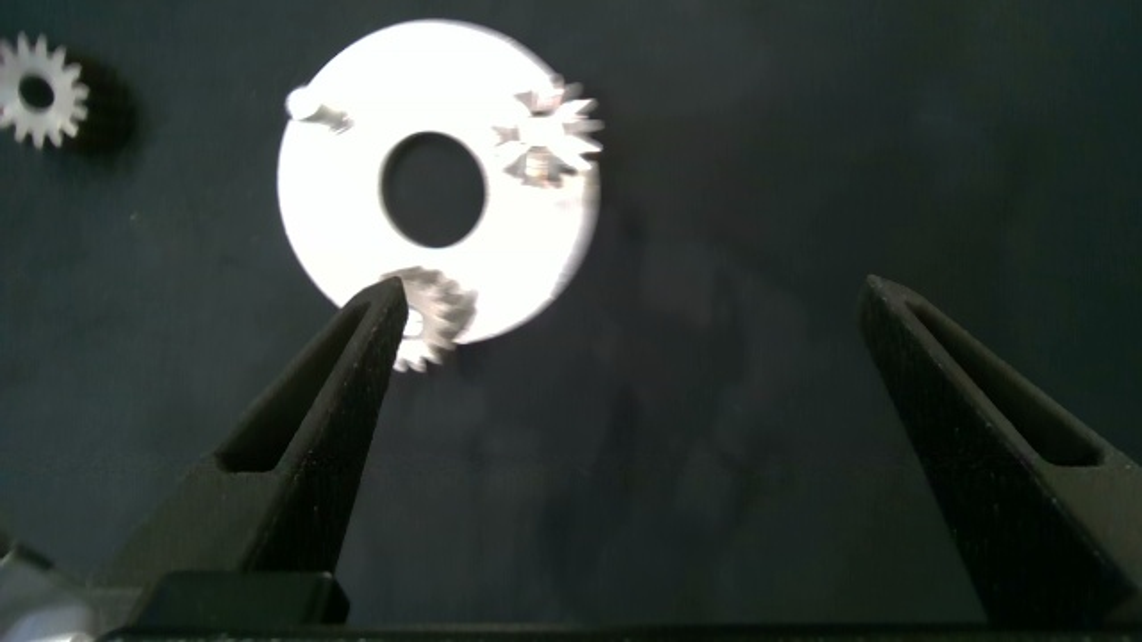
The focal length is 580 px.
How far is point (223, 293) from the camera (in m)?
0.273
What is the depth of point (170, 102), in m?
0.258
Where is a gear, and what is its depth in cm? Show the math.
Position in the image: (33, 65)
Opposite edges: (44, 40), (44, 141)
Size in pixels = 141 - 40 = 101 px
Physical size ≈ 4.2 cm
Depth = focal length * physical size / size in pixels = 580 * 4.2 / 101 = 24.1 cm
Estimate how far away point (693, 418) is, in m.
0.279
